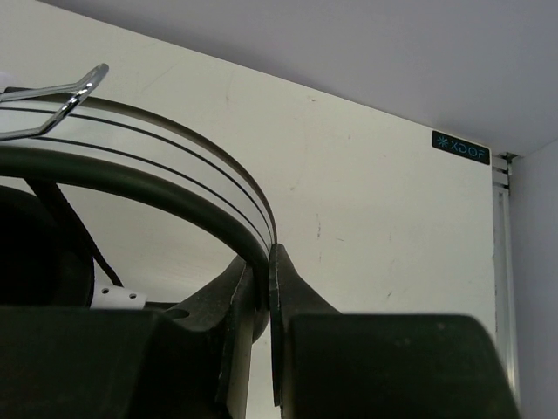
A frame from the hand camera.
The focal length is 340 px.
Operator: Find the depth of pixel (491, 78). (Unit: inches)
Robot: About 18.1in.
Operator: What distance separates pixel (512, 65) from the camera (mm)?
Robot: Approximately 436mm.
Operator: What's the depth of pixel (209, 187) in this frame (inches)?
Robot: Estimated at 4.1in.
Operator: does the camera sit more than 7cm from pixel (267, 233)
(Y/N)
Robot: Y.
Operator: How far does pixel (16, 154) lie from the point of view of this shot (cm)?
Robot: Close to 8.3cm.
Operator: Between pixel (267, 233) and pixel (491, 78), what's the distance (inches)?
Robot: Around 19.0in, point to point.
